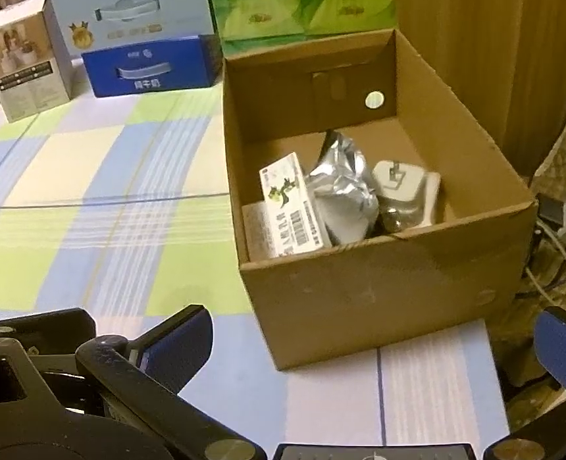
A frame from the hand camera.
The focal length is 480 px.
How far off is the spot at pixel x=390, y=116 from whoever took this picture?

approx. 0.620 m

Tell me the distance from the viewpoint to the spot at pixel x=29, y=12.

approx. 0.684 m

distance from camera to the spot at pixel x=108, y=111?

approx. 0.760 m

Please compare the spot at pixel x=144, y=308 and the spot at pixel x=324, y=222 and say which is nearer to the camera.

the spot at pixel x=324, y=222

Could you tell me how far apart the spot at pixel x=390, y=116 and the spot at pixel x=310, y=441 really are?

approx. 0.429 m

What's the distance to the spot at pixel x=220, y=239 from the camera position?

approx. 0.520 m

